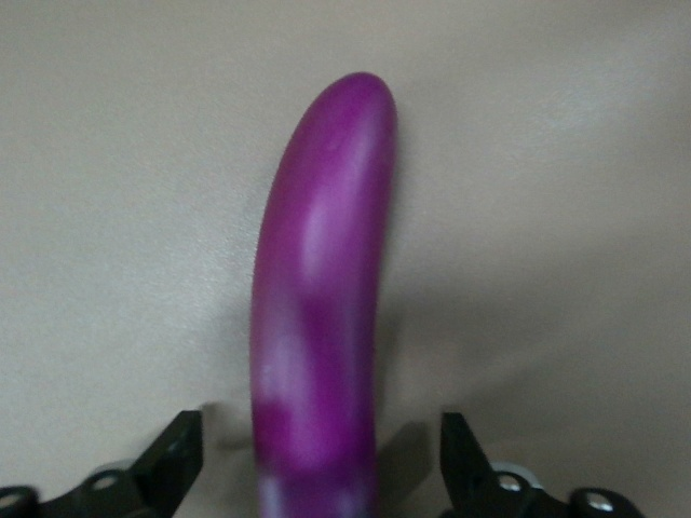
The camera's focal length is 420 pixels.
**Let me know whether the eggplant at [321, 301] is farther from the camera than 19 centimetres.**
nope

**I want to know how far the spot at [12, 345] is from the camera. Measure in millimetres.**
Maybe 148 millimetres.

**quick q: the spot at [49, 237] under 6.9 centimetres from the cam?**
nope

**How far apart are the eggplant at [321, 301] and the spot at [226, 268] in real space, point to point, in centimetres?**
Roughly 4.9 centimetres.

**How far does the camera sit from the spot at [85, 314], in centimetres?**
I'd say 15.0 centimetres.

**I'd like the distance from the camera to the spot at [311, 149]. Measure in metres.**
Somewhere near 0.131 metres.

